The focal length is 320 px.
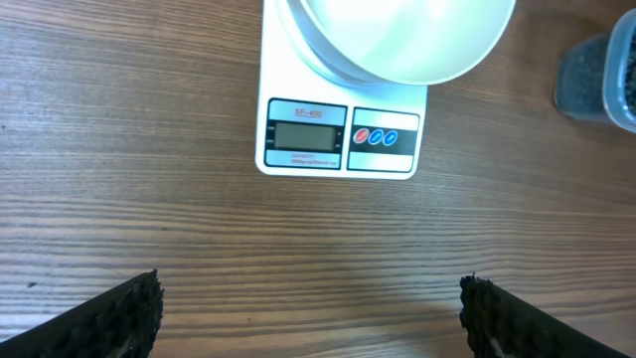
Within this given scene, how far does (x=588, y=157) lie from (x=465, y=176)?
19.5 cm

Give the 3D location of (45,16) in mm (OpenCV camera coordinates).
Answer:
(-190, -114, 223)

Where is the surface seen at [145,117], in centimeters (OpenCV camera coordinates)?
(-13.4, -4.8, 24.8)

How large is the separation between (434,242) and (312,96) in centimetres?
20.3

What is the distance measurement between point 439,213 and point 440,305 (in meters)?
0.105

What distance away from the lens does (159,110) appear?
250 mm

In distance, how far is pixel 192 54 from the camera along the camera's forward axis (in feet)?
0.832

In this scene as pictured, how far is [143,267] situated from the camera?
258mm

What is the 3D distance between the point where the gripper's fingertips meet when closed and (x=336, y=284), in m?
0.229

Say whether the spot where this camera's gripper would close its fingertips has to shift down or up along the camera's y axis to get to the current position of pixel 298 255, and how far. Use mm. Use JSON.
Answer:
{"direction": "down", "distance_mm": 36}

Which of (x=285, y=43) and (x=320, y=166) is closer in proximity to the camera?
(x=285, y=43)

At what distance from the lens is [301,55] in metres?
0.251

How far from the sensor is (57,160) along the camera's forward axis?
23.3 cm

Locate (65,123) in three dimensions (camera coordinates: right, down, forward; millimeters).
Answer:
(-184, -41, 232)

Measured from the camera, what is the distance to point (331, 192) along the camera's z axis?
0.990 feet

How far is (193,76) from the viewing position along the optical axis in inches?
10.05

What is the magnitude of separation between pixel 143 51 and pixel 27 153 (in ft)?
0.360

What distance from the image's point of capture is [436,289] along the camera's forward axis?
0.351 m

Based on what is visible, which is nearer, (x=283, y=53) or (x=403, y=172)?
(x=283, y=53)

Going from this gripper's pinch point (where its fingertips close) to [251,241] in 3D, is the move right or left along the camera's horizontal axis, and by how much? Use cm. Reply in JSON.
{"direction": "left", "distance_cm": 5.7}

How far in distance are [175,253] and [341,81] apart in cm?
19.5

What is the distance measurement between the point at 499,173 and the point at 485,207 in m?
0.042

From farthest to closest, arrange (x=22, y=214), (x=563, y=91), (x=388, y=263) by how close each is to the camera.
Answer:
(x=563, y=91) > (x=388, y=263) > (x=22, y=214)

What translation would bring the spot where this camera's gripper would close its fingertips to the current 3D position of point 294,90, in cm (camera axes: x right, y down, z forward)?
(-1.8, -10.5, 16.3)

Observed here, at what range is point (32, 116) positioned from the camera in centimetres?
22.6

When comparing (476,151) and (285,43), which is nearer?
(285,43)

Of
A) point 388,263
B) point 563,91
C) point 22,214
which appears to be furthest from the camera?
point 563,91
